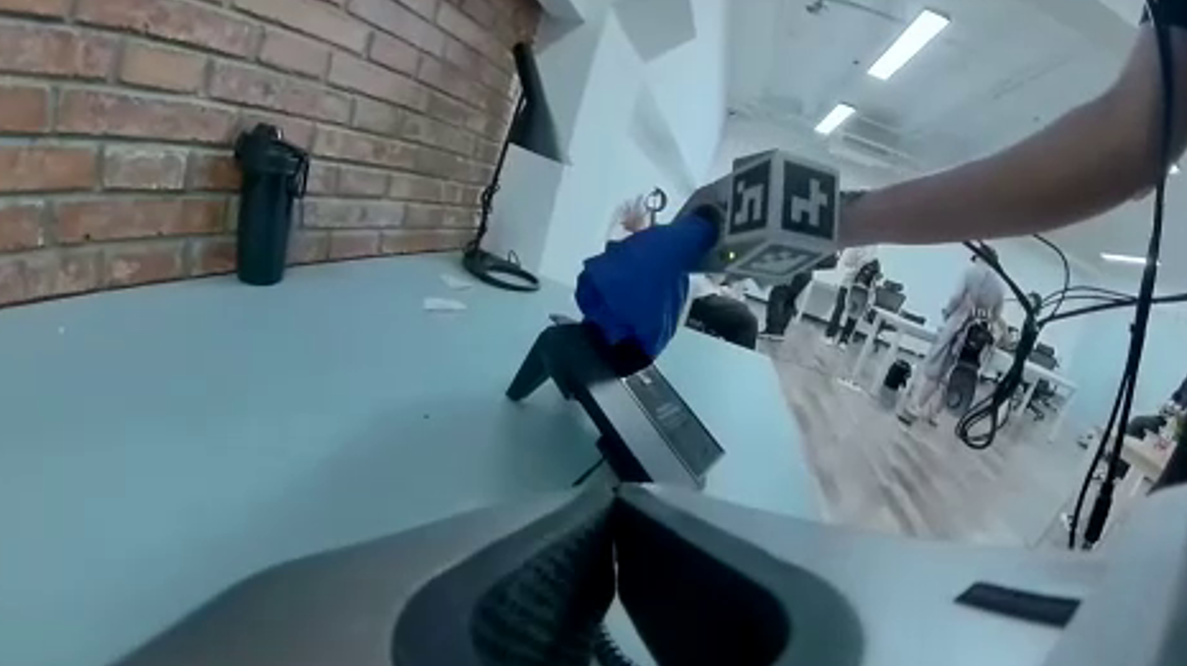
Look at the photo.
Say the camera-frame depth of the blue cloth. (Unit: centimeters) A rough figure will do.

37

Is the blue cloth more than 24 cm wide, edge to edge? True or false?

false

